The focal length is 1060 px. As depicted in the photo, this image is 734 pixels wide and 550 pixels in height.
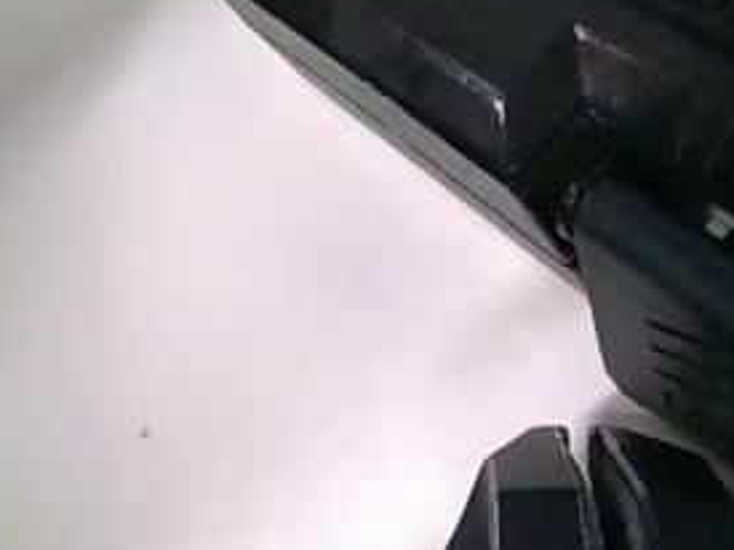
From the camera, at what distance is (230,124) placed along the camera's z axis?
0.536 ft

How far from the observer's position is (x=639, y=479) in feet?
0.257

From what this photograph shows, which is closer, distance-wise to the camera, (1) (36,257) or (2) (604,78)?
(2) (604,78)

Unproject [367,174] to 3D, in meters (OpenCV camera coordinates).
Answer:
(0.000, -0.013, 0.142)

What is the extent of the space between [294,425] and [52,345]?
0.053 m

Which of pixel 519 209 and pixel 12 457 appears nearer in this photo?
pixel 519 209

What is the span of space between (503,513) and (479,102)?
3.5 cm

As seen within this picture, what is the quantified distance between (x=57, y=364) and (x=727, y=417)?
0.113 meters

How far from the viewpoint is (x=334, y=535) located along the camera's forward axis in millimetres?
122

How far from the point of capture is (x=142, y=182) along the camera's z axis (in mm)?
170

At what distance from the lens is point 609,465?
8.3 cm

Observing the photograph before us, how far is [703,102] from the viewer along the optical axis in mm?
78

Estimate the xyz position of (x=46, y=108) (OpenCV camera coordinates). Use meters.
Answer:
(-0.056, -0.029, 0.194)

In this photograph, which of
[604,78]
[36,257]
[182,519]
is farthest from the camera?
[36,257]

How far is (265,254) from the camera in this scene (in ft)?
0.484

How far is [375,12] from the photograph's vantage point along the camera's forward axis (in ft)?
0.326

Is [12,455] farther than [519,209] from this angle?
Yes

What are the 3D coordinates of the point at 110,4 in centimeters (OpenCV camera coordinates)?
(-4.5, -4.7, 19.6)

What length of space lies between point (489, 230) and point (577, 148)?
41 mm

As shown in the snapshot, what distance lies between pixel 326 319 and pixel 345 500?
2.5 cm

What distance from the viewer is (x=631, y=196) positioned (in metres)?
0.082

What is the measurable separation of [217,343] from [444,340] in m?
0.036

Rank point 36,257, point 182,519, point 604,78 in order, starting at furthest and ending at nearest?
point 36,257
point 182,519
point 604,78
